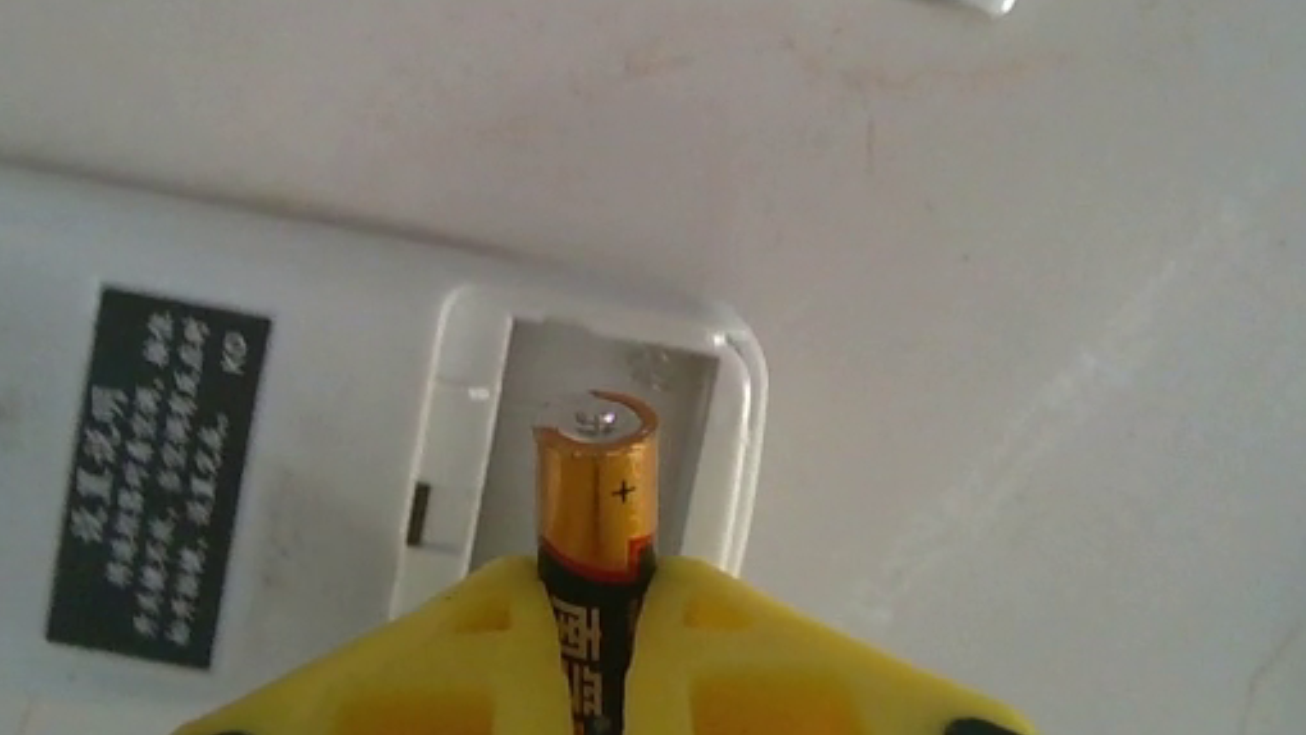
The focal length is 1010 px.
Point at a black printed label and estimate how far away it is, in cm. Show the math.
Pixel: (165, 416)
Endpoints: (123, 655), (187, 302)
Apparent size = √((187 - 123)² + (655 - 302)²) = 359 px
Actual size ≈ 3.6 cm
Distance = focal length × actual size / apparent size = 1010 × 3.6 / 359 = 10.1 cm
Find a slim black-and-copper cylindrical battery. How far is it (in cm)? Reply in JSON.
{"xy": [597, 439], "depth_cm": 8.0}
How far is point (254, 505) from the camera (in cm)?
10.0
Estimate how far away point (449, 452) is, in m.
0.10
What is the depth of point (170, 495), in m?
0.10
